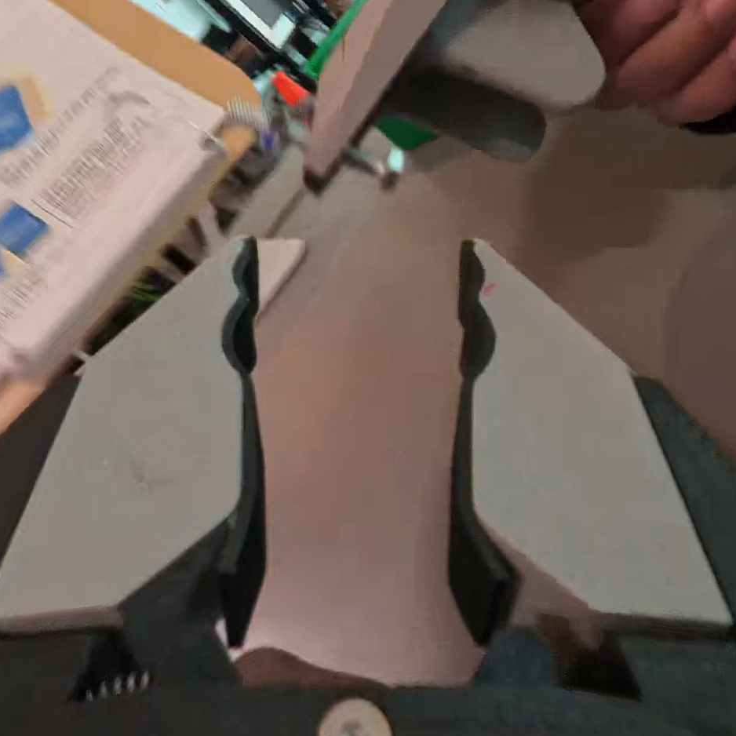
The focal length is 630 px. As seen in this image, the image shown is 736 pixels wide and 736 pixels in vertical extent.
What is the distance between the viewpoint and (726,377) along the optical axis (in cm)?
19.0

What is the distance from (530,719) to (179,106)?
48.5 cm

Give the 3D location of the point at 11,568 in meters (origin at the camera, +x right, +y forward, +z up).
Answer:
(-0.038, 0.069, -0.020)

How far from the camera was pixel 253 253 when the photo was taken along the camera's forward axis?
0.399 ft

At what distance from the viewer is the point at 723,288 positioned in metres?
0.208

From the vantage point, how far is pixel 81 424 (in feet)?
0.278

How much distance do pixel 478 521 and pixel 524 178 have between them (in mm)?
302

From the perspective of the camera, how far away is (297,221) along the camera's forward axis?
0.590m

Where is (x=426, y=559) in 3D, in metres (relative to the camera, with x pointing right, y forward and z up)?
(0.020, 0.232, -0.065)

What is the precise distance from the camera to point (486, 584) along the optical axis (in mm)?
75

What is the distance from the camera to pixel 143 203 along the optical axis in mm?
434

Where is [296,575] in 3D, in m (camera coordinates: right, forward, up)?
(-0.031, 0.278, -0.085)

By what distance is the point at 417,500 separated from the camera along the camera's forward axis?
0.253 metres

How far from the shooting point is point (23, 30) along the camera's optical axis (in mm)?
453
